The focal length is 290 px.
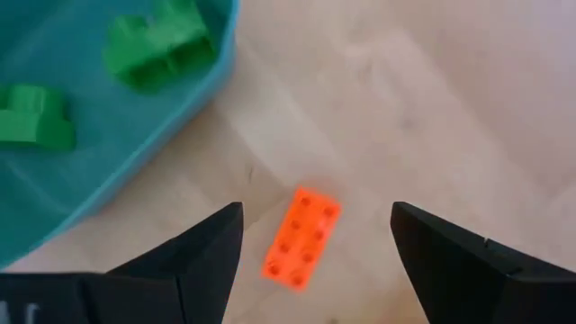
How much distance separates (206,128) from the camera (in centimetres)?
20.9

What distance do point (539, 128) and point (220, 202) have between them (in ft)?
0.776

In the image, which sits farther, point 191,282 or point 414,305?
point 414,305

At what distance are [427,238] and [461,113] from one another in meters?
0.164

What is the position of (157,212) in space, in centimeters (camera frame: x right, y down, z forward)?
(-9.4, 3.5, 20.8)

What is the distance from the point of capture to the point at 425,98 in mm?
210

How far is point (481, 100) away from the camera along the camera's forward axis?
0.210 m

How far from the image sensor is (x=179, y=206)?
20.8 centimetres

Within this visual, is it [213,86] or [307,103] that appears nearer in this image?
[213,86]

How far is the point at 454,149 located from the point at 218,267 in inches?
7.64

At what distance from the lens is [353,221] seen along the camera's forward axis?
209 mm

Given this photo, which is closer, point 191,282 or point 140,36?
point 191,282

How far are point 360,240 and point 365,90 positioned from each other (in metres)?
0.108

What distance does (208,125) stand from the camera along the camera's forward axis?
20.9 cm

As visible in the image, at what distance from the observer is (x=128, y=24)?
0.182 metres

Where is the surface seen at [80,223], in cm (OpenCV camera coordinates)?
(-15.0, 4.3, 20.7)

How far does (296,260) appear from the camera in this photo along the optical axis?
0.617ft

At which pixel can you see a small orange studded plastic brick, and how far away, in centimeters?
[301,236], 18.9 centimeters
